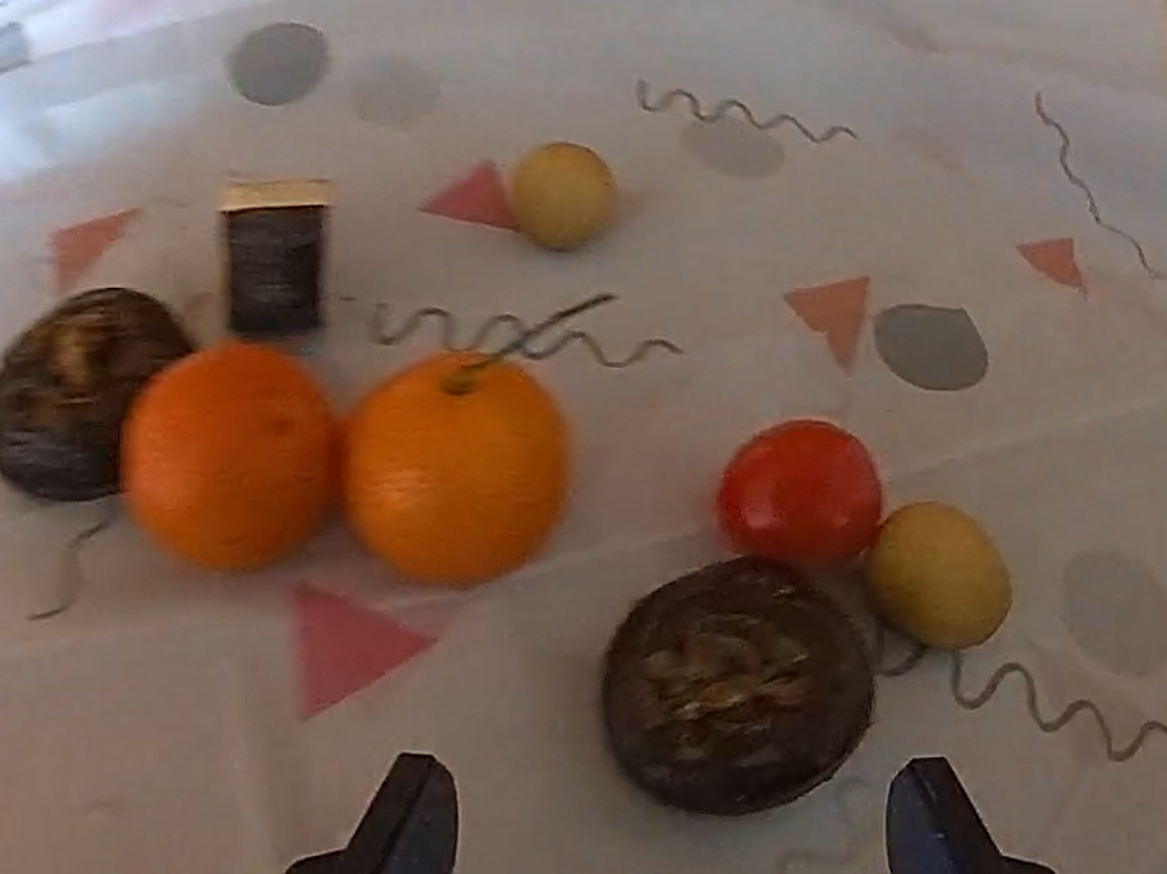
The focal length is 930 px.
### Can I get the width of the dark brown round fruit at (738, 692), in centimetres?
Best guess: 4.3 centimeters.

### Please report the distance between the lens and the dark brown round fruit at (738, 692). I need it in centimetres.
The depth is 13.8 centimeters.

